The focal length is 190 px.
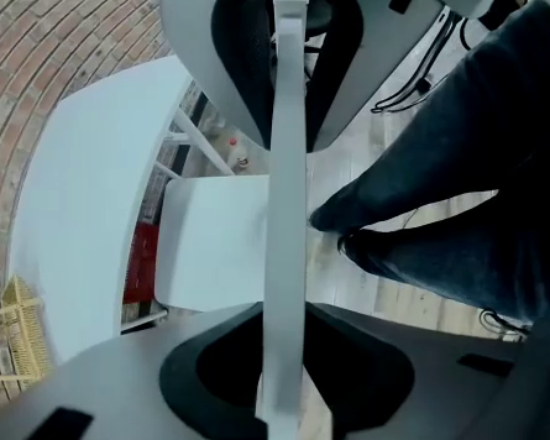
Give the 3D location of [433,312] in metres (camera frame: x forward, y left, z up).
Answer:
(0.717, -0.787, -0.475)

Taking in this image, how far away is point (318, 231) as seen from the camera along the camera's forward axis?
2.866 ft

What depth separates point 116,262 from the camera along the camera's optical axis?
0.185 metres

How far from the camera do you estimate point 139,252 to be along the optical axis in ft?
2.031

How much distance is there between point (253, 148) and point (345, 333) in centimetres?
104.0

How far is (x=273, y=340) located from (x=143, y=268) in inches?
30.76

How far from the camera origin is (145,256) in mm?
651

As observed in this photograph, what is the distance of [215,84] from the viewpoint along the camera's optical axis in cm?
7.5

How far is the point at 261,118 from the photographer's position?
93 millimetres

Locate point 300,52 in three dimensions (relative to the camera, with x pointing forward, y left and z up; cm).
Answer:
(10.0, -1.7, 11.4)

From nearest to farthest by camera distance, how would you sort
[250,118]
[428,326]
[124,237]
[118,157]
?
[250,118] → [124,237] → [118,157] → [428,326]

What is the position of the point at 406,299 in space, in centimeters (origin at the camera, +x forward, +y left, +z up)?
(75.3, -62.4, -39.2)

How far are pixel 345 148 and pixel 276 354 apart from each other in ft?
3.404

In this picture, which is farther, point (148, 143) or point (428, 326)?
point (428, 326)

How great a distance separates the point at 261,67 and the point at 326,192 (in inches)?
34.11

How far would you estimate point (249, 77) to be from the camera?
0.239 ft

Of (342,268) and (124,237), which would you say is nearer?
(124,237)

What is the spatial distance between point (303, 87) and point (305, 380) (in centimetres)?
109.2

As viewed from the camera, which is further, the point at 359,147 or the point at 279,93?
the point at 359,147

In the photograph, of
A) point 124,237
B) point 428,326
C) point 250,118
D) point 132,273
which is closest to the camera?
point 250,118

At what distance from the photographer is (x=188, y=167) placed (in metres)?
1.029

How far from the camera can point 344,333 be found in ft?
0.212
